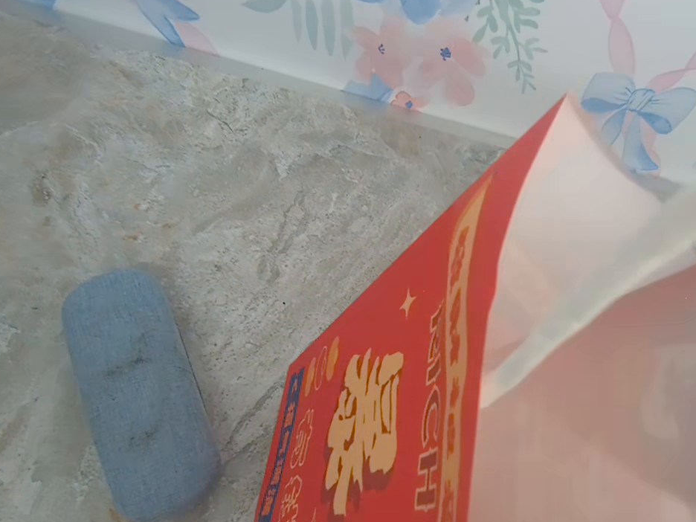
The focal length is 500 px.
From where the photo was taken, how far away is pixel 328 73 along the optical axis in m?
0.58

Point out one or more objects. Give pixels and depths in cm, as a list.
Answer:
- blue-grey fabric case (138, 392): 33.5 cm

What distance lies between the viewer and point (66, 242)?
0.42 m

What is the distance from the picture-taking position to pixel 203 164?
1.589 feet

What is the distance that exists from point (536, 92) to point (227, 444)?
47.3 cm

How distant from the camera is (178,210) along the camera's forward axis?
17.92 inches

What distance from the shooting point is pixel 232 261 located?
0.44 meters

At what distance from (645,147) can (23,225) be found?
2.135 ft

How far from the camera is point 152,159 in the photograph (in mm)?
479

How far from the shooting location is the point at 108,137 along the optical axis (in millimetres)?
483

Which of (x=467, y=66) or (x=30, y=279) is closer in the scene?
(x=30, y=279)

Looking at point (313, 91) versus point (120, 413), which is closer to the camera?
point (120, 413)

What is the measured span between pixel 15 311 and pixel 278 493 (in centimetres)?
25.8

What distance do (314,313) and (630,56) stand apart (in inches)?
17.01

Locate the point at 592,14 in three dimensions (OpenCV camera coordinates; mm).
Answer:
(251, -236, 494)

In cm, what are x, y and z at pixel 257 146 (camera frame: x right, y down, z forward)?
(-7.6, -9.6, 50.7)

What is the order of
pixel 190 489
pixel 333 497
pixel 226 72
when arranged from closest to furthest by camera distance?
pixel 333 497 → pixel 190 489 → pixel 226 72

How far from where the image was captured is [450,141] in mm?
562
